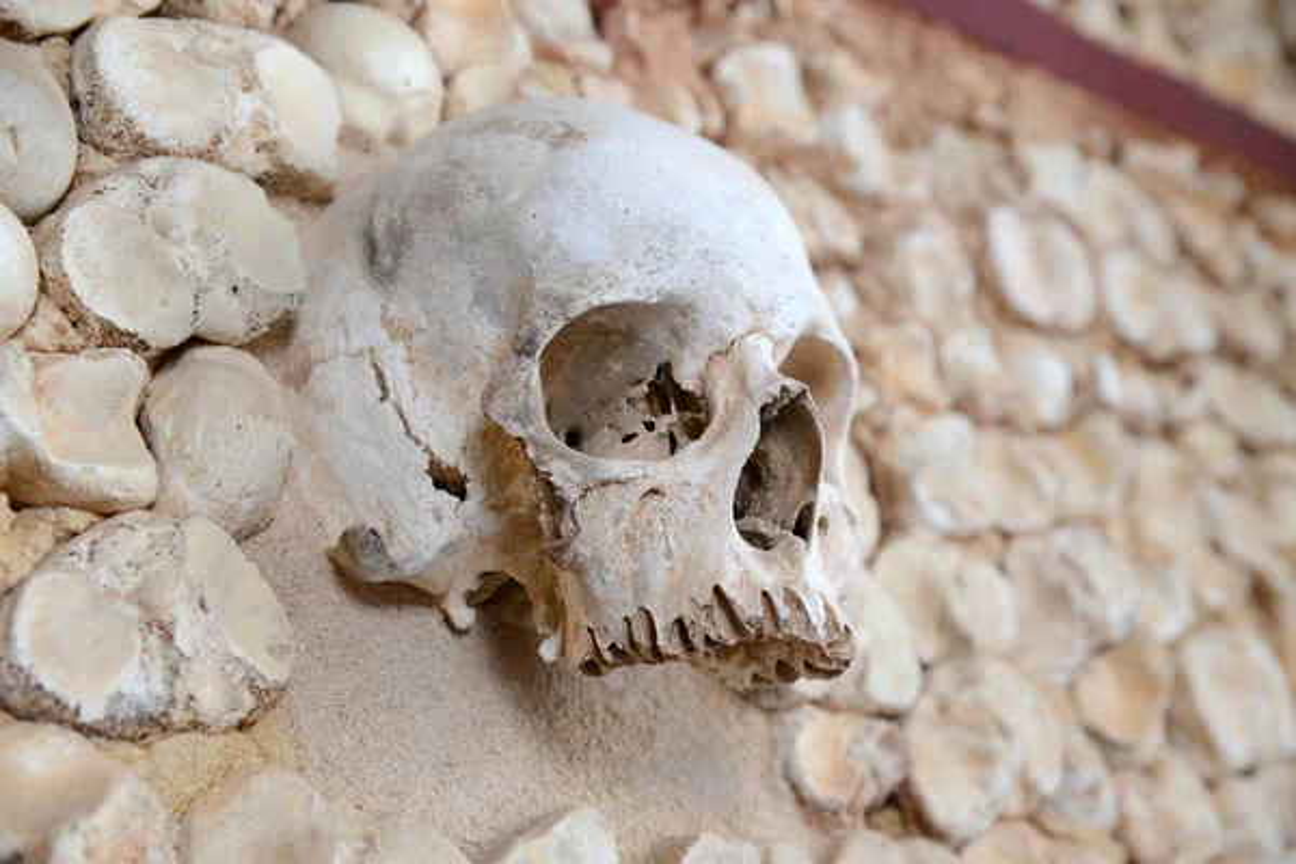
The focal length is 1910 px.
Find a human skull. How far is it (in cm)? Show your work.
Position in the image: (586, 394)
Edge pixels: (370, 178), (849, 657)
Apparent size = √((849 − 370)² + (657 − 178)²) = 677 px
Real size ≈ 16.5 cm
Depth = focal length × real size / apparent size = 1910 × 16.5 / 677 = 46.6 cm
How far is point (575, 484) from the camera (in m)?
0.437
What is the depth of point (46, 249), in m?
0.433
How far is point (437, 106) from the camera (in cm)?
53.6
